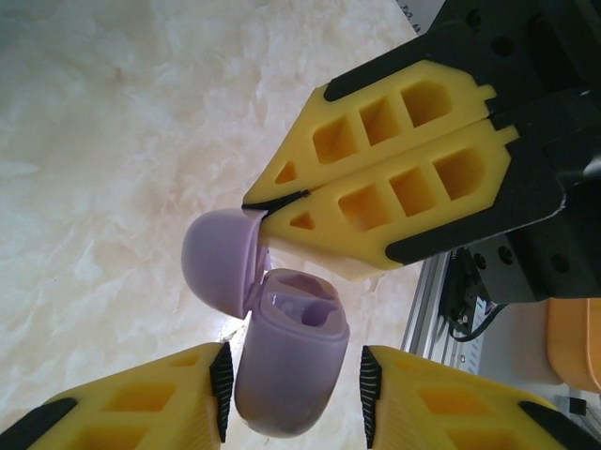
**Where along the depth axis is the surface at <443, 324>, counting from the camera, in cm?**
approx. 45.3 centimeters

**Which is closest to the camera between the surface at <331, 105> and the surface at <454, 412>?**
the surface at <454, 412>

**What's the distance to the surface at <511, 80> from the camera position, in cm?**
approx. 8.7 centimeters

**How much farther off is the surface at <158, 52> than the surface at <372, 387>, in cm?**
approx. 18.1 centimeters

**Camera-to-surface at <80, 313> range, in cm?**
approx. 20.8 centimeters

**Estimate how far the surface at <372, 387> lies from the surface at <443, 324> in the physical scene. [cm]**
approx. 41.7 centimeters

